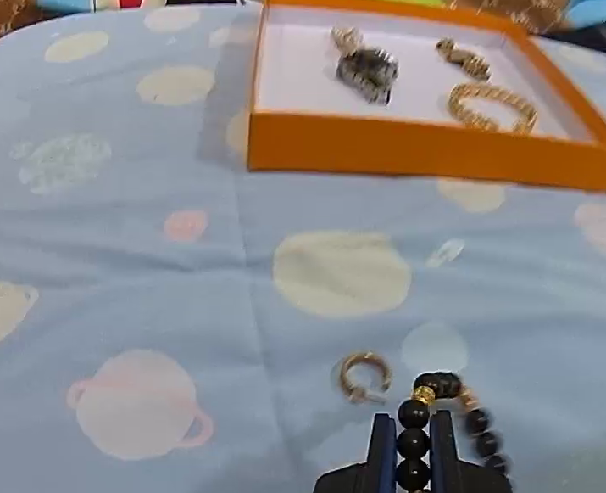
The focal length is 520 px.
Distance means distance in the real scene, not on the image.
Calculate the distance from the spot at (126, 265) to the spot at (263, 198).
6.9 centimetres
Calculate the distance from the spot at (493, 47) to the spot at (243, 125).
24.9 centimetres
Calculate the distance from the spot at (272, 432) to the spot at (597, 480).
11.1 centimetres
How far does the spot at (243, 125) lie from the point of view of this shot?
28.0 centimetres
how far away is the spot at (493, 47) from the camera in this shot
40.3 centimetres
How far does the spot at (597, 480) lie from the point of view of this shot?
14.4 centimetres
